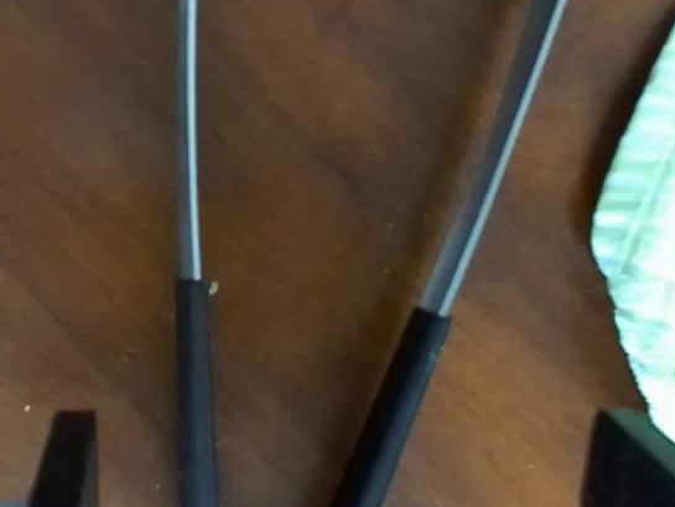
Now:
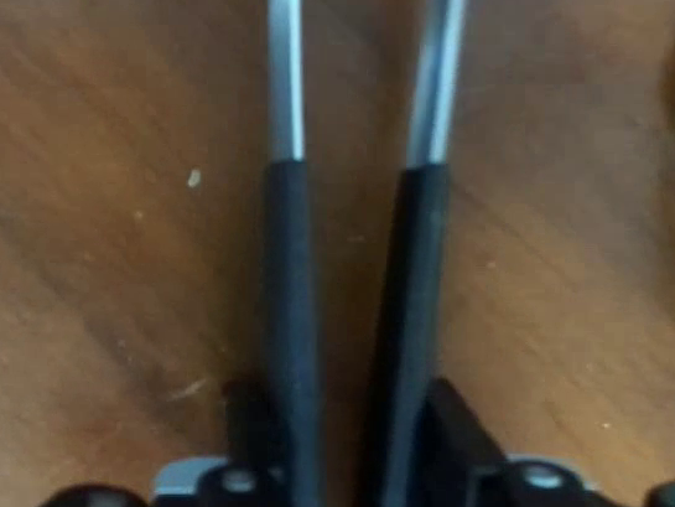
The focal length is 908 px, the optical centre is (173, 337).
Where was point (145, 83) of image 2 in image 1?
[174, 217]
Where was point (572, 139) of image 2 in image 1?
[501, 252]
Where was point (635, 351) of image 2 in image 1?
[552, 411]
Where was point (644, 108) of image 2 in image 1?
[555, 228]
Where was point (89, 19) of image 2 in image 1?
[131, 169]
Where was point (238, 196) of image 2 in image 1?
[247, 301]
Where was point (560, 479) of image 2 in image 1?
on the gripper
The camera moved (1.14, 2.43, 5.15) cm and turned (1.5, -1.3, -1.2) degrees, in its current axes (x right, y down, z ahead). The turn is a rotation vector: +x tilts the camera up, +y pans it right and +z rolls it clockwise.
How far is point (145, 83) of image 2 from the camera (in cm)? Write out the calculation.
Match in image 1: (174, 217)
Lens distortion: small
Corrected for the turn = (174, 217) rotated by (-1.5, 1.3, 1.2) degrees = (197, 241)
Parallax in y = 241 − 83 = 158 px
Pixels from centre = 241 − 337 = -96 px
Depth = (focal length × move down − pixels from centre × move ahead) / parallax = (908 × 2.43 − (-96) × 5.15) / 158 = (2206.44 − (-494.4)) / 158 = 2700.84 / 158 = 17.1 cm
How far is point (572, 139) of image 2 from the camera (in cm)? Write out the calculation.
Match in image 1: (501, 252)
Lens distortion: small
Corrected for the turn = (501, 252) rotated by (-1.5, 1.3, 1.2) degrees = (525, 282)
Parallax in y = 282 − 139 = 143 px
Pixels from centre = 282 − 337 = -55 px
Depth = (focal length × move down − pixels from centre × move ahead) / parallax = (908 × 2.43 − (-55) × 5.15) / 143 = (2206.44 − (-283.25)) / 143 = 2489.69 / 143 = 17.4 cm
